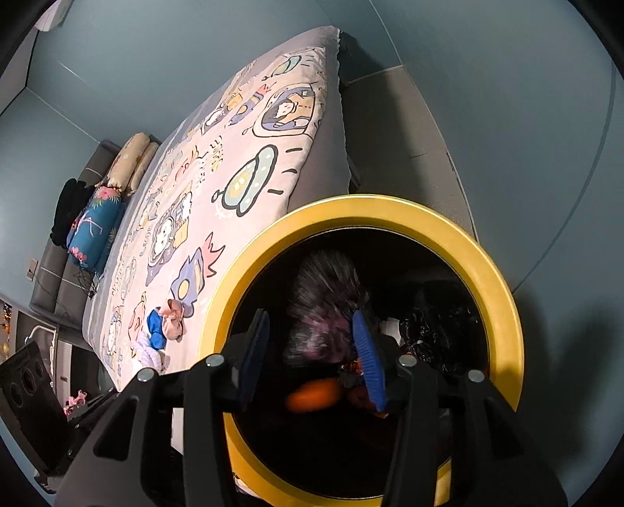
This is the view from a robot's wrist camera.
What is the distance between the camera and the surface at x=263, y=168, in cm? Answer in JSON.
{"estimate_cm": 42.2}
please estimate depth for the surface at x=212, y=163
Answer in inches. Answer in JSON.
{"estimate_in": 22.9}
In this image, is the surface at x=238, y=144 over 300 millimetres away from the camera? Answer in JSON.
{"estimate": true}
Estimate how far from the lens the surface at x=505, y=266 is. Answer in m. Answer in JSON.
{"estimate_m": 0.358}
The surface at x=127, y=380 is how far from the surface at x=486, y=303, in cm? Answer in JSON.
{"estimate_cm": 78.1}
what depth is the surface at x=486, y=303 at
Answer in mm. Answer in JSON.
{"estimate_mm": 112}
